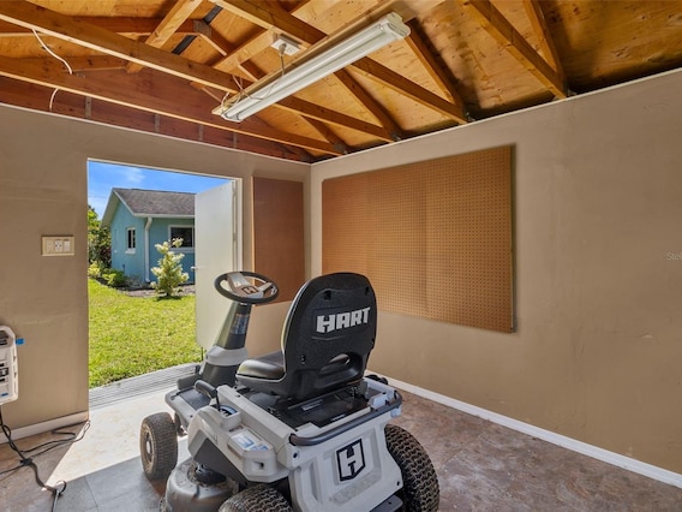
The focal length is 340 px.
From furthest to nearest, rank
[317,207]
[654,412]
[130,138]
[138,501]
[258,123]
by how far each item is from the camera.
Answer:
[317,207] → [258,123] → [130,138] → [654,412] → [138,501]

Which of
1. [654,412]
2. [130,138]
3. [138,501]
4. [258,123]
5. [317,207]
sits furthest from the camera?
[317,207]

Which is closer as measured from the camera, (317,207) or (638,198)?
(638,198)

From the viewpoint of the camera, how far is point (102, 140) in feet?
8.71

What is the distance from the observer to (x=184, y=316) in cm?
598

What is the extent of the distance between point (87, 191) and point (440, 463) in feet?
10.5

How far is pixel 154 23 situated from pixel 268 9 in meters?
1.03

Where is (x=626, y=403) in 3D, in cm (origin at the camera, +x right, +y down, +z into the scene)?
(177, 92, 221)

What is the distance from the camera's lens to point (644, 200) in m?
2.13

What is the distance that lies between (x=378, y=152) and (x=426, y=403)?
7.92ft

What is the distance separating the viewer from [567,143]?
2.39m

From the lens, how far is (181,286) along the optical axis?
7874 millimetres

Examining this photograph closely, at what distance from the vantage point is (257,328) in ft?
12.3

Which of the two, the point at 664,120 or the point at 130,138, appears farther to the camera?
the point at 130,138

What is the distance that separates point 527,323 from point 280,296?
2472mm

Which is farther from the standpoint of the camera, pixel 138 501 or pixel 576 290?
pixel 576 290

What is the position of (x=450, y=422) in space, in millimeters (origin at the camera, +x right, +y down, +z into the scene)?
(850, 1297, 2701)

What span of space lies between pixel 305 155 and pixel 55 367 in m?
3.12

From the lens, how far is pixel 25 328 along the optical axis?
2.34 meters

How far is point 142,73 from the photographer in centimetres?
257

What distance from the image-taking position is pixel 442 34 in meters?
2.25

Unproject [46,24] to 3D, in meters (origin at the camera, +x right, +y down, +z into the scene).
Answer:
(-1.34, -1.05, 1.48)

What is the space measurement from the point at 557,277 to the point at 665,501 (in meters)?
1.31
